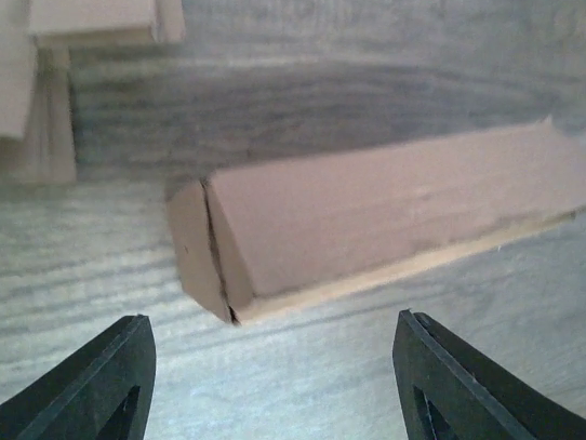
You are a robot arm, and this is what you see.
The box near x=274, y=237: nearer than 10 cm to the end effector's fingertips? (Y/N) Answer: Y
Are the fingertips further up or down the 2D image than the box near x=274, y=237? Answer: down
